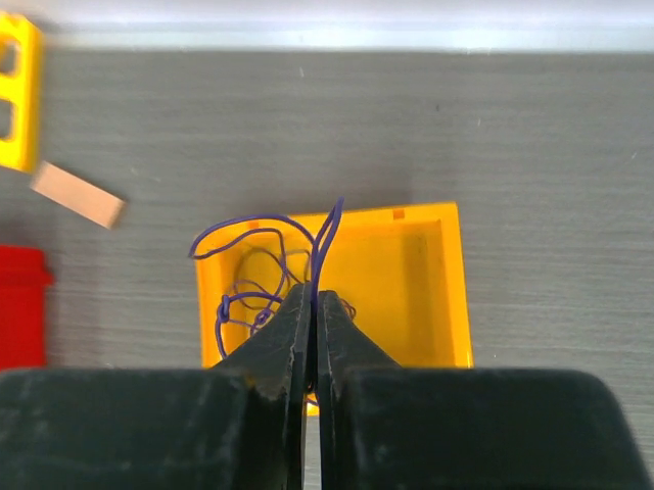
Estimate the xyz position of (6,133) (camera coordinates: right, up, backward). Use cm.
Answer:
(-27.2, 9.5, -36.9)

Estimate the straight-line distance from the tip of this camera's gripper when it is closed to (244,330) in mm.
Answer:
195

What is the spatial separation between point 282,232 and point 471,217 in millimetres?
153

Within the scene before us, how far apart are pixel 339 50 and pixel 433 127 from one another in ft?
0.324

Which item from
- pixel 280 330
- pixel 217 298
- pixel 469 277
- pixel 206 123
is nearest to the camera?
pixel 280 330

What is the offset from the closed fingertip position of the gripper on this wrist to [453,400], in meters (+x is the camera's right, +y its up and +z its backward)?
(0.014, 0.006, 0.116)

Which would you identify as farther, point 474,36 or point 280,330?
point 474,36

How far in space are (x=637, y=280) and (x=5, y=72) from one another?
21.13 inches

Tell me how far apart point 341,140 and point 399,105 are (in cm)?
5.3

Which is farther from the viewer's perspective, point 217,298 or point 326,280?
point 326,280

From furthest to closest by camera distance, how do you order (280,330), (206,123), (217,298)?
(206,123) > (217,298) > (280,330)

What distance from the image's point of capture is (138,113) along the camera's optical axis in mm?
366

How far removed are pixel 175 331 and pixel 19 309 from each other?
0.113 m

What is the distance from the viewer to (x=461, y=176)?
0.343 m

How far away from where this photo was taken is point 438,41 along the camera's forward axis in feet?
1.157

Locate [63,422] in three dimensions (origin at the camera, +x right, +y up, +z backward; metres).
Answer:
(-0.019, -0.013, -0.032)

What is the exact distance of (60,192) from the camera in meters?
0.351

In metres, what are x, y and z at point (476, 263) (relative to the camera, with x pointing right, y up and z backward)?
(0.114, -0.014, -0.336)

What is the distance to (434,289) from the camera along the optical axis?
1.035ft

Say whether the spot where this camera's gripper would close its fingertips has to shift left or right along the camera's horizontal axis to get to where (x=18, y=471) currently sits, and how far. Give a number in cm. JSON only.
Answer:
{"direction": "left", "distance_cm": 1.6}

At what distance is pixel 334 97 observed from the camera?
35.5 cm

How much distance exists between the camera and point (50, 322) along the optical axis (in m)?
0.356

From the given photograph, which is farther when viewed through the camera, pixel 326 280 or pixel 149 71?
pixel 149 71

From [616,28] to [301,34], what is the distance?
24.6 centimetres

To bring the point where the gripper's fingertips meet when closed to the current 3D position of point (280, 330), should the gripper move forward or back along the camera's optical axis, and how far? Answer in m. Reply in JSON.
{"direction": "back", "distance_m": 0.048}

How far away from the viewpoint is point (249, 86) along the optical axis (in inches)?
14.20

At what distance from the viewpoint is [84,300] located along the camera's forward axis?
35.5 centimetres
